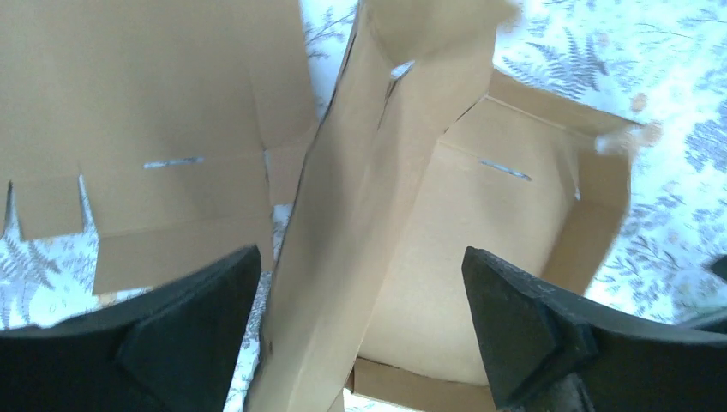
<question>For this image, determine the depth of the point at 207,261. Use cm.</question>
<answer>Maybe 35.6 cm.</answer>
<question>Of the point at 561,354 and the point at 93,259, is the latter farther from the camera? (yes/no)</question>
<answer>Yes</answer>
<question>What distance separates the point at 592,34 from the camera? Use cm.</question>
<answer>Looks like 38.4 cm.</answer>
<question>what is distance of the point at 594,295 to the camera
Use cm.</question>
<answer>Depth: 43.6 cm.</answer>
<question>How far back from the lens is the point at 512,108? Use cm.</question>
<answer>It's 38.9 cm away.</answer>
<question>Give the depth of the point at 620,215 relative to the camera. Use cm.</question>
<answer>Close to 36.7 cm.</answer>
